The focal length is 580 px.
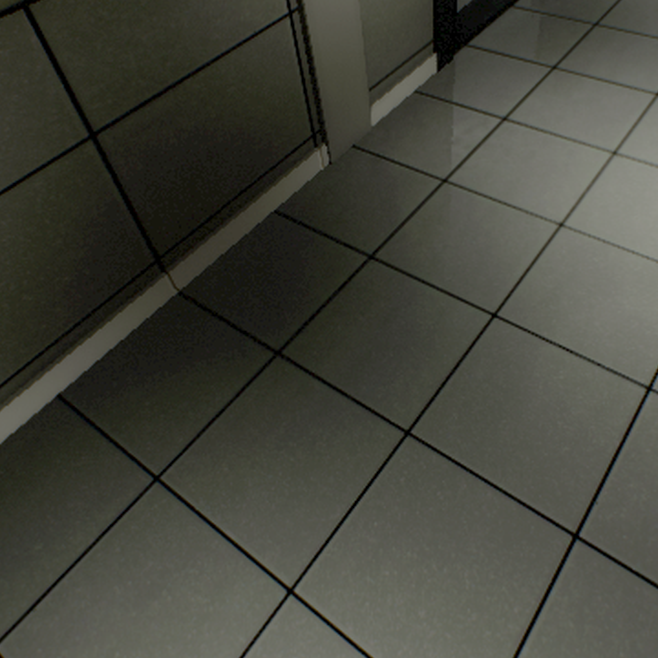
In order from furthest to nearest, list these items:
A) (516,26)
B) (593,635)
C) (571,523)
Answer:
(516,26)
(571,523)
(593,635)

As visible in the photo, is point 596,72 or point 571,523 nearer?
point 571,523

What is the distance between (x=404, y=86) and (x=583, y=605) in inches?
87.0

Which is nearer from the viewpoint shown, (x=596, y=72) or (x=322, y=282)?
(x=322, y=282)

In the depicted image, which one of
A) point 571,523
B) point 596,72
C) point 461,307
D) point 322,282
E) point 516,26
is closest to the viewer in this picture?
point 571,523

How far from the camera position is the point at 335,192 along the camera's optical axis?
2.34m

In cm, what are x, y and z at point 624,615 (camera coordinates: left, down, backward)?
(-67, 64, -131)

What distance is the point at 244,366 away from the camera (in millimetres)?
1891

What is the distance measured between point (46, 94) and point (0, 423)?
95 cm

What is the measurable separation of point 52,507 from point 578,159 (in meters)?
2.19

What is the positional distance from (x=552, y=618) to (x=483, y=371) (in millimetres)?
670

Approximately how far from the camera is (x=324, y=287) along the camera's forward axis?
2041 mm

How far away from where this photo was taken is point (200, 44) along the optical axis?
1.75 metres

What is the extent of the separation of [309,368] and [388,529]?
1.81 feet

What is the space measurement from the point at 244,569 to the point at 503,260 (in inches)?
49.8

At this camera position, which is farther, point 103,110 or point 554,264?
point 554,264

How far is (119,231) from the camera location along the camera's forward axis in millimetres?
1845

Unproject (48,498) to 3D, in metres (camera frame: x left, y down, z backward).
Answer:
(0.76, 0.46, -1.72)

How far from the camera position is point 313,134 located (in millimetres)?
2331

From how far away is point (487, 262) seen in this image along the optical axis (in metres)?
2.00

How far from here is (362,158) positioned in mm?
2457

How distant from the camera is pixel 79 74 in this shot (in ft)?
5.00

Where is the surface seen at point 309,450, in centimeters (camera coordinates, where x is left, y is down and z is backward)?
(5, 34, -168)
